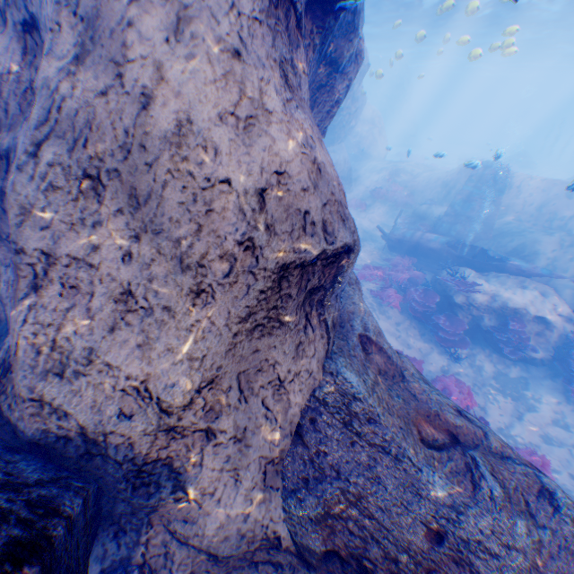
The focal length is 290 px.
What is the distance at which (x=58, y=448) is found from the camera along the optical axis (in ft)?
9.64

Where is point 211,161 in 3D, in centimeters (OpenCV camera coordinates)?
(-72, -118, 272)

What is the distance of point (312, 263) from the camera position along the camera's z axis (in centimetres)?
335

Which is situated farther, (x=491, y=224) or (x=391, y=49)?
(x=391, y=49)

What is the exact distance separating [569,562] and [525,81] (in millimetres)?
112254

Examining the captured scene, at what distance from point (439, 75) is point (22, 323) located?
101 m

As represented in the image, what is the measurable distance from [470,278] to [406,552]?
10912 millimetres

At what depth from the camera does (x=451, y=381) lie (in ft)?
30.5

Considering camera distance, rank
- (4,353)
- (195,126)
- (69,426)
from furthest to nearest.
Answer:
1. (4,353)
2. (69,426)
3. (195,126)

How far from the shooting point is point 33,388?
2.79m

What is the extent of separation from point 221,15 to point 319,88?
4265 millimetres

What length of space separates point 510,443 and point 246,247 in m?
10.00

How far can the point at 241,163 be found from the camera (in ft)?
9.20

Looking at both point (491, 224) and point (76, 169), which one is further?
point (491, 224)

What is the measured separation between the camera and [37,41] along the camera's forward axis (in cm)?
360

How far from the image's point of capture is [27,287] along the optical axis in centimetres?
279

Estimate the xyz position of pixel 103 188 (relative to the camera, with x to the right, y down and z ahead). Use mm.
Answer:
(-1726, -924, 2701)

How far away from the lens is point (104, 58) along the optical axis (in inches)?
102

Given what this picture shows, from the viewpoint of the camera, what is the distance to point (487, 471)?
10.9 ft

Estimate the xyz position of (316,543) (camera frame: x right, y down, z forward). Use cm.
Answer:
(33, 287, 321)

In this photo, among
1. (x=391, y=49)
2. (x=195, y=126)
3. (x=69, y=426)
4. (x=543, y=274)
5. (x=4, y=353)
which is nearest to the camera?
(x=195, y=126)

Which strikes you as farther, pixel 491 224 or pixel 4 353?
pixel 491 224

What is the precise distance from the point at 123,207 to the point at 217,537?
3769mm
